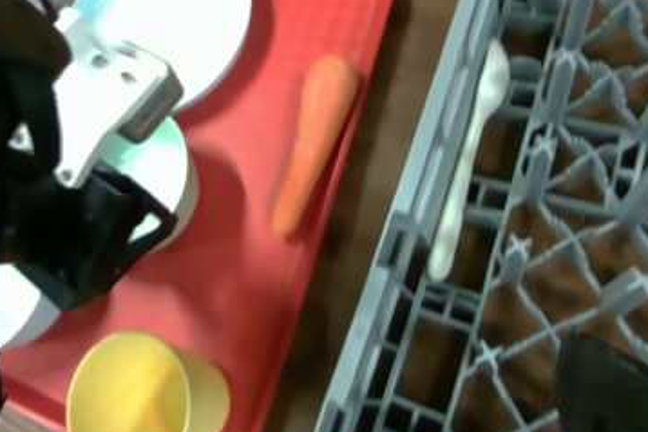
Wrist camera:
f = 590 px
**Question:** With x counting up from the image's left edge, would assigning the carrot at (335, 78)'s x to the white utensil at (495, 69) by mistake give an x that is too small or too large?
**Answer:** too small

**Question:** Would it be wrong to say the gripper is to the left of the white utensil at (495, 69) in the wrist camera image?
**Answer:** no

